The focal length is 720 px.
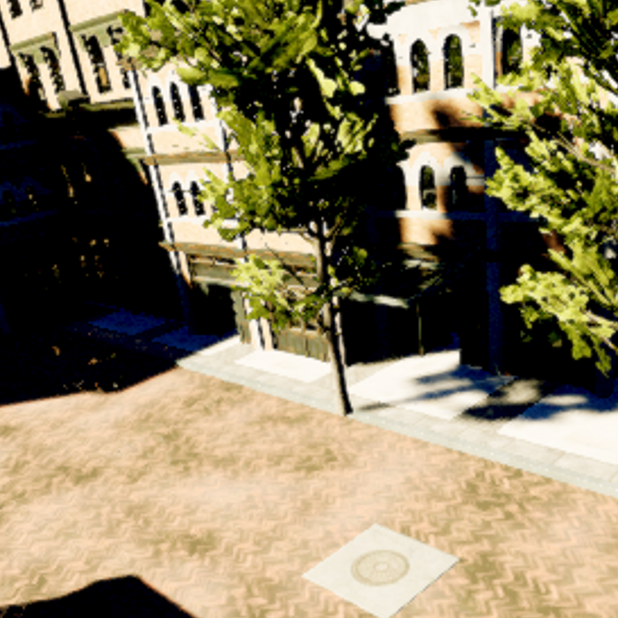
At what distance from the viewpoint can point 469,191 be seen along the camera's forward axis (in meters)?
19.0

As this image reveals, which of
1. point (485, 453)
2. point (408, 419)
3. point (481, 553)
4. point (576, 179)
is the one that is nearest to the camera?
point (481, 553)

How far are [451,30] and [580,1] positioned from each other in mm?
7276

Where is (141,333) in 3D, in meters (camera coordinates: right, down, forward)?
(-6.46, 1.17, 28.42)

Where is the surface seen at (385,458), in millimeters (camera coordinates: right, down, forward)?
(1792, 3530, 16468)

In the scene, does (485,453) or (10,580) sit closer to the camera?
(10,580)

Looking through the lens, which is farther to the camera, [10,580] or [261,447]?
[261,447]

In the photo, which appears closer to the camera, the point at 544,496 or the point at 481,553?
the point at 481,553

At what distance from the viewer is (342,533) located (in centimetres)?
1379

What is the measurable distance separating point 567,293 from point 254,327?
12144 millimetres

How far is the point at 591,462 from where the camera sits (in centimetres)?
1474

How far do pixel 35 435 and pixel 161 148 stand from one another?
1029 centimetres

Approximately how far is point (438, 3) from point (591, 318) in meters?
8.49

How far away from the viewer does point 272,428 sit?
18.9 m

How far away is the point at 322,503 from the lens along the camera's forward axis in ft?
49.1

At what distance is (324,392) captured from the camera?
66.7 feet

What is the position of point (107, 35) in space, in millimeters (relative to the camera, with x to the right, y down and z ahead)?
(-6694, -8683, 26673)

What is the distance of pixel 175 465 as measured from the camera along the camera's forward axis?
1768cm

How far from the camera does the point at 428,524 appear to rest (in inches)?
538

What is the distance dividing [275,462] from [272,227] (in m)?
5.39

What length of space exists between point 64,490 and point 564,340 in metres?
12.9

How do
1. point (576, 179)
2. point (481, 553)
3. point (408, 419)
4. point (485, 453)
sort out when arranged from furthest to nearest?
point (408, 419) → point (485, 453) → point (576, 179) → point (481, 553)

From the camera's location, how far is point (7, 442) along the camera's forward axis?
2057 cm
